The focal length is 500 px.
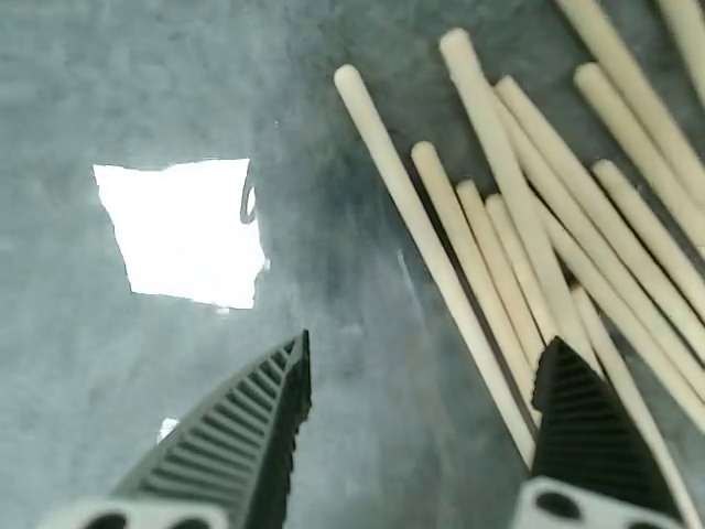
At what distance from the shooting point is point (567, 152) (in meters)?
0.118

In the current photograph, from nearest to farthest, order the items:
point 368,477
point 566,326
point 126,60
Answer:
point 126,60 < point 566,326 < point 368,477

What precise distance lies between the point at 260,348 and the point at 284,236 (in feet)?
0.121

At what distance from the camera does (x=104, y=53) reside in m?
0.110

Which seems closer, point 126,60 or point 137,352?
point 126,60

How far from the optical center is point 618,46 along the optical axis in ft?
0.356

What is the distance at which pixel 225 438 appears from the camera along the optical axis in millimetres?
90

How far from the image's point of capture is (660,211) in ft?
0.418

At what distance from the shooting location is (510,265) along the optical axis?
0.133m

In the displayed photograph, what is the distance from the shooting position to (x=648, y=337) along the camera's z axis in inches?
5.62

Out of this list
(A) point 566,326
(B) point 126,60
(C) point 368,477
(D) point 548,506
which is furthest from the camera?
(C) point 368,477

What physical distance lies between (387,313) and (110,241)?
0.076 metres

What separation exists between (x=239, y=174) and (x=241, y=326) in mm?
45

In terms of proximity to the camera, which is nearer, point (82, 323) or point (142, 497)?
point (142, 497)

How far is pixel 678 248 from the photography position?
0.130m

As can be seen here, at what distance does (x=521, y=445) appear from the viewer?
0.159 metres

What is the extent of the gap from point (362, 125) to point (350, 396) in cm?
8.3

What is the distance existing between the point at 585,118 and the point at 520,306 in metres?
0.051

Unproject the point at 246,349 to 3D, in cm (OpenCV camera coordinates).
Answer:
(-3.0, 2.5, 14.5)

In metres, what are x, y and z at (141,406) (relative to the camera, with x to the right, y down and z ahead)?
(-0.065, 0.043, 0.154)

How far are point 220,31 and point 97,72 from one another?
30 mm

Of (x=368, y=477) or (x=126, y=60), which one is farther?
(x=368, y=477)

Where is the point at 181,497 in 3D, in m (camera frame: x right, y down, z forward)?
(-0.026, 0.036, 0.077)
